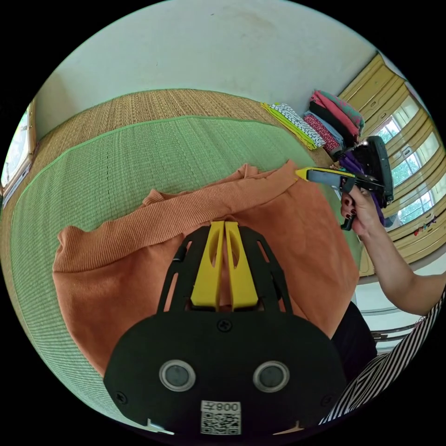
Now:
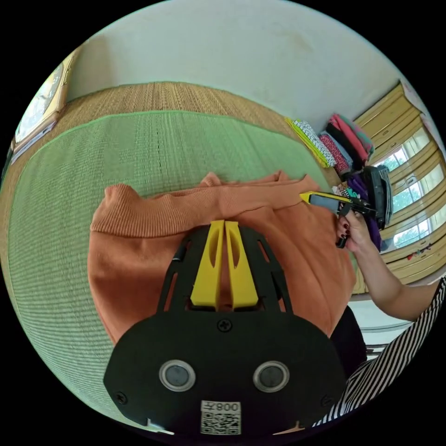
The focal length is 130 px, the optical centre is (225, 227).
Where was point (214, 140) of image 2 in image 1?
[165, 147]
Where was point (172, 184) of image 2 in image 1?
[118, 211]
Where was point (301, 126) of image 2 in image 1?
[280, 109]
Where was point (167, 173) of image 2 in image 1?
[114, 200]
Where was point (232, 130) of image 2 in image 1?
[190, 130]
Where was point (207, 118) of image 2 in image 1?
[162, 124]
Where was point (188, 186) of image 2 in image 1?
[134, 209]
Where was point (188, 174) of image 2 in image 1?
[134, 196]
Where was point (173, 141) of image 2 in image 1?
[122, 162]
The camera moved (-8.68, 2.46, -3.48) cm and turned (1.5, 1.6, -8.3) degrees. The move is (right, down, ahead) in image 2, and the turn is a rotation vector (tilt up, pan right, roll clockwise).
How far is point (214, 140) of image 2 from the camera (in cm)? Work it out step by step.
Same point in image 1: (165, 147)
Lens distortion: too large to triangulate
Depth ≈ 27.9 cm
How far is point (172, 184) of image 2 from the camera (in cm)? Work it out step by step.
Same point in image 1: (118, 211)
Lens distortion: too large to triangulate
Depth ≈ 20.4 cm
